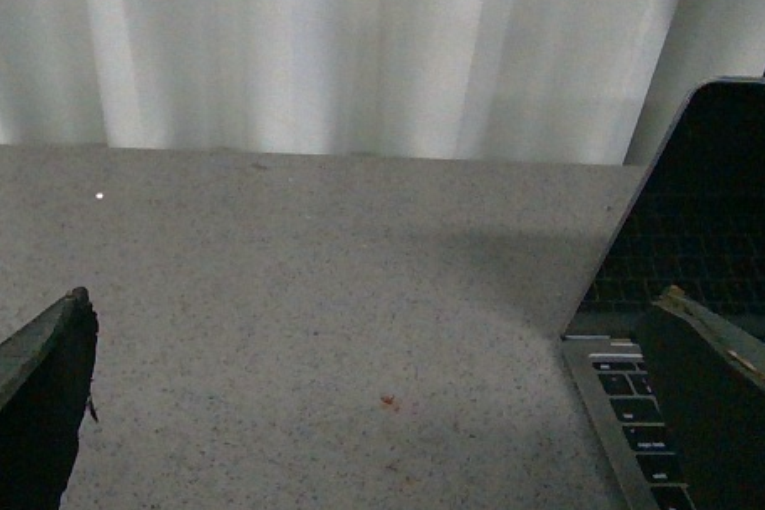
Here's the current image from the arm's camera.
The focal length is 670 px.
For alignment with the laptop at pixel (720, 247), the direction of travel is right.
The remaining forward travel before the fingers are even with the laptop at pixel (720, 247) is 220 millimeters.
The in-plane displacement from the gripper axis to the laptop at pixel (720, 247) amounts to 220 millimeters to the right and 151 millimeters down.
